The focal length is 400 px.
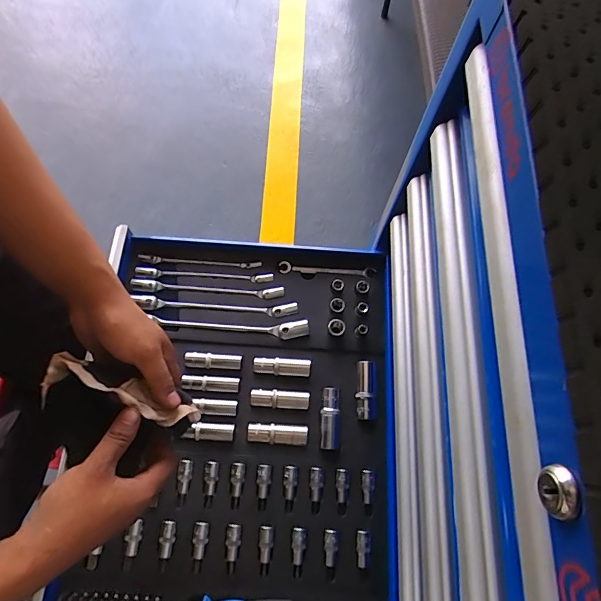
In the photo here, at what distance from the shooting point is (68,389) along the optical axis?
0.648m

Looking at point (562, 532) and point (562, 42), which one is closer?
point (562, 532)

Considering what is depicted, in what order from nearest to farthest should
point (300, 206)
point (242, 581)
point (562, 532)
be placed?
point (562, 532)
point (242, 581)
point (300, 206)

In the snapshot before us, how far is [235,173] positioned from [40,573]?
47.57 inches

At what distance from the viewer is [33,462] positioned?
0.562m

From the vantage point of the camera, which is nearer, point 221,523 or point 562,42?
point 562,42

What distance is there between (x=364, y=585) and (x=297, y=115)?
1.383 metres

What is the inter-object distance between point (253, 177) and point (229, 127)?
0.750 feet

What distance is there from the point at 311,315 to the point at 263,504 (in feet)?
0.816

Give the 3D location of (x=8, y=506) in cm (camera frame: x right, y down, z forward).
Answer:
(-37.0, 26.1, 51.1)

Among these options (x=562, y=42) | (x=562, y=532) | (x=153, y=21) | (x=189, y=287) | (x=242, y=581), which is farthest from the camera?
(x=153, y=21)

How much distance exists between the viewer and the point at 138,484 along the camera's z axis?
36.3 cm

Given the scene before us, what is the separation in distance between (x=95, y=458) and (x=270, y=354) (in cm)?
25.7

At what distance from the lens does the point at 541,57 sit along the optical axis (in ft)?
0.703

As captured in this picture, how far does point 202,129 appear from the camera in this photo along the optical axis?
139.5cm

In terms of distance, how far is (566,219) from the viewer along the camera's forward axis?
185 mm

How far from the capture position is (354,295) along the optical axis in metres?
0.586

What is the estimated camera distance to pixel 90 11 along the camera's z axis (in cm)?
156.0

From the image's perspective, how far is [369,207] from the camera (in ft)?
4.155

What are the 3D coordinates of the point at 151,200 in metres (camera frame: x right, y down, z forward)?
(-0.515, -0.344, 1.395)

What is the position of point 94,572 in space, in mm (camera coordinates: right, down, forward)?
(-237, 314, 465)

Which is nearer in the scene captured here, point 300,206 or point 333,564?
point 333,564

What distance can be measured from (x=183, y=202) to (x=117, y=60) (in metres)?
0.606
